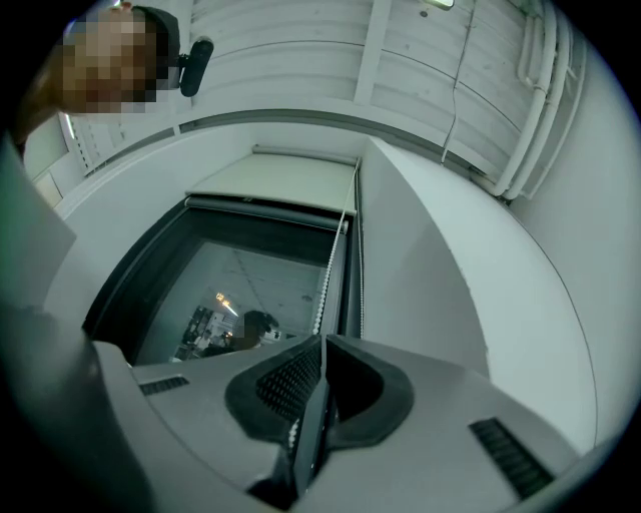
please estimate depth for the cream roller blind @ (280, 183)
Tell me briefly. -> It's roughly 622 mm from the lens.
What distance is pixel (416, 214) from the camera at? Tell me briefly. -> Looks like 178 mm.
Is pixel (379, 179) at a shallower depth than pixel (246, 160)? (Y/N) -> Y
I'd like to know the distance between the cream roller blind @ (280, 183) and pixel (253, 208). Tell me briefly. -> About 197 mm, straight-line.
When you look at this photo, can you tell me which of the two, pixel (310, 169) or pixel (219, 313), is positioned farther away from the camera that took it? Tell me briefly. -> That would be pixel (310, 169).
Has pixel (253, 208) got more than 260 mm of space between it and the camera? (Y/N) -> Y
